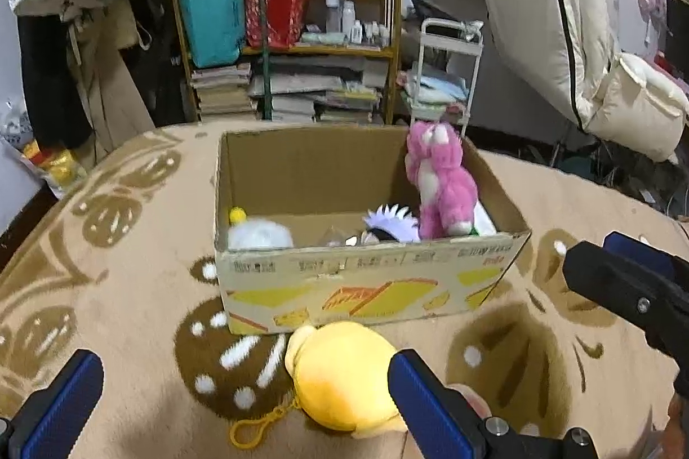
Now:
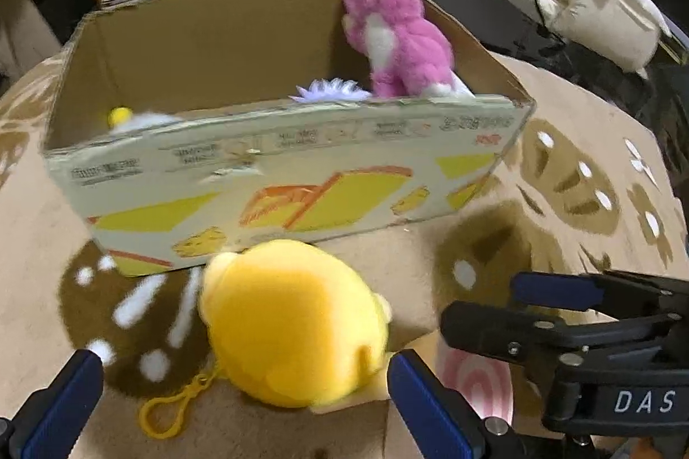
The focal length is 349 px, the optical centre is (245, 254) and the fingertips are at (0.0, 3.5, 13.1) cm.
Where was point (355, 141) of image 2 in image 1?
[402, 264]
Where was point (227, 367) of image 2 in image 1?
[302, 400]
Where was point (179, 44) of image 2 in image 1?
[285, 166]
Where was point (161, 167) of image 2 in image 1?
[287, 270]
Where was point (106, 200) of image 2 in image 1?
[244, 283]
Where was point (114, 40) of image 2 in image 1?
[237, 157]
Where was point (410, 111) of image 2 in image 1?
[437, 247]
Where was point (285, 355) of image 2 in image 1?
[341, 399]
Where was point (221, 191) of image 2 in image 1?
[315, 287]
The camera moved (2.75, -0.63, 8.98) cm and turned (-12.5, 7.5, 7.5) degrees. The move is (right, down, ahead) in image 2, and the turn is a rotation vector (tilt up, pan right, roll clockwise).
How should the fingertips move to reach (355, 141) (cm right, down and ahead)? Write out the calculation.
Match in image 1: (402, 264)
Lens distortion: too large to triangulate
Depth ≈ 13.4 cm
Right of the camera ≈ 4.6 cm
Down from the camera ≈ -4.7 cm
Offset = (right, down, depth) - fingertips = (4.6, -4.7, 13.4) - (0.0, 3.5, 13.1) = (4.6, -8.2, 0.3) cm
If I closed now, would that point be between the fingertips? no
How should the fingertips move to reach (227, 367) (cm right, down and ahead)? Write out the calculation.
Match in image 1: (302, 400)
Lens distortion: too large to triangulate
Depth ≈ 15.9 cm
Right of the camera ≈ -0.9 cm
Down from the camera ≈ 5.4 cm
Offset = (right, down, depth) - fingertips = (-0.9, 5.4, 15.9) - (0.0, 3.5, 13.1) = (-0.9, 1.9, 2.8) cm
If I closed now, would that point be between the fingertips? no
